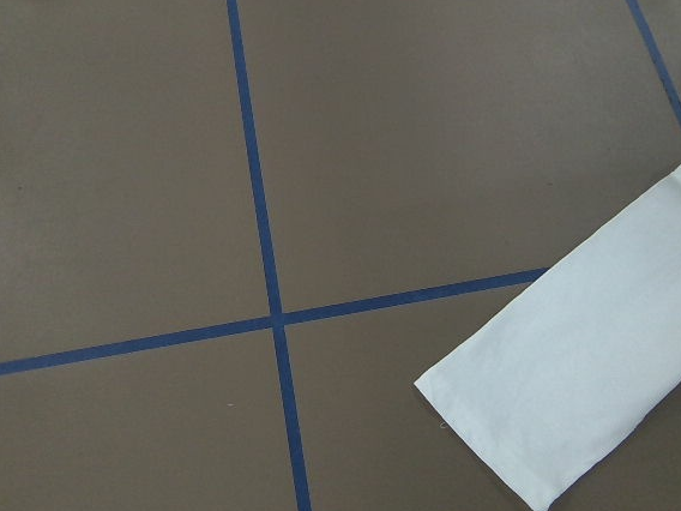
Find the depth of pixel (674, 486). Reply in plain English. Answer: Pixel (674, 486) lies at roughly 16.6 inches from the camera.
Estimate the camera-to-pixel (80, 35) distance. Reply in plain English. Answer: The estimated depth of pixel (80, 35) from the camera is 21.8 inches.
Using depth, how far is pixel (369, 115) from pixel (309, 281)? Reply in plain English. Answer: The vector from pixel (369, 115) to pixel (309, 281) has a length of 6.7 inches.
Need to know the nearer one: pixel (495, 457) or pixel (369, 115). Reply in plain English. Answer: Of pixel (495, 457) and pixel (369, 115), the shallower in depth is pixel (495, 457).
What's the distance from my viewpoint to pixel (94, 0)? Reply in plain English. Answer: The range from the camera to pixel (94, 0) is 22.3 inches.
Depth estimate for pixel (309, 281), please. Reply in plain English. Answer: Pixel (309, 281) lies at roughly 18.7 inches from the camera.
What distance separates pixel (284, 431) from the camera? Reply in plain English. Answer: Along the camera's viewing axis, pixel (284, 431) is 17.1 inches out.
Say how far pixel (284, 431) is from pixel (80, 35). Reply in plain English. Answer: The distance separating pixel (284, 431) and pixel (80, 35) is roughly 17.0 inches.
